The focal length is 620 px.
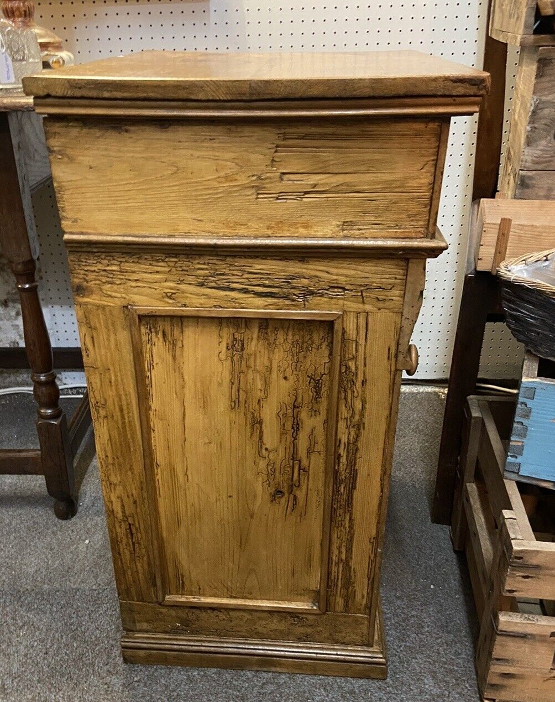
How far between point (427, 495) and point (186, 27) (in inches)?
49.8

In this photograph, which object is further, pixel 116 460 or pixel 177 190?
pixel 116 460

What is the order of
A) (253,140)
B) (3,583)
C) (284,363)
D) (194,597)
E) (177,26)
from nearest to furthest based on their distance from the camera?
(253,140)
(284,363)
(194,597)
(3,583)
(177,26)

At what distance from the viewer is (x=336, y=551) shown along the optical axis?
39.1 inches

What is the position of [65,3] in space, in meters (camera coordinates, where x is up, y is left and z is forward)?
(0.82, 0.50, 1.48)

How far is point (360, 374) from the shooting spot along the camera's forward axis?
2.82 feet

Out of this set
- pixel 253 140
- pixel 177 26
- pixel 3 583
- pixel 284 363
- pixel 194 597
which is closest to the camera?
pixel 253 140

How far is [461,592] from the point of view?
1.25 meters

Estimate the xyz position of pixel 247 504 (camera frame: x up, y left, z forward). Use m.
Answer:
(-0.24, 0.05, 0.98)

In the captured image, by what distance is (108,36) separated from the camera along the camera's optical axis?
151 cm

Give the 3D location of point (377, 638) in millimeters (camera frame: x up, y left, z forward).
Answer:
(-502, -175, 1088)

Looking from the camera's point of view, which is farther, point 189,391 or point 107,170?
point 189,391

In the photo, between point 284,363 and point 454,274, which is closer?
point 284,363

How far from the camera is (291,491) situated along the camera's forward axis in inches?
37.9

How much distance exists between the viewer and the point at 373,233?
771 millimetres

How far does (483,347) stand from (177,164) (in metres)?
1.30

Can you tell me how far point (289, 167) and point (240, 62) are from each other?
0.27 metres

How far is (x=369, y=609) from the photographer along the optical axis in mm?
1037

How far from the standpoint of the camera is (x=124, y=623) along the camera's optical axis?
1094 mm

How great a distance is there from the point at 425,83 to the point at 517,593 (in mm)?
730

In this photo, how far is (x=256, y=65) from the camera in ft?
2.84

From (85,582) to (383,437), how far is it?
747 mm

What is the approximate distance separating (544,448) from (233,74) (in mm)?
720
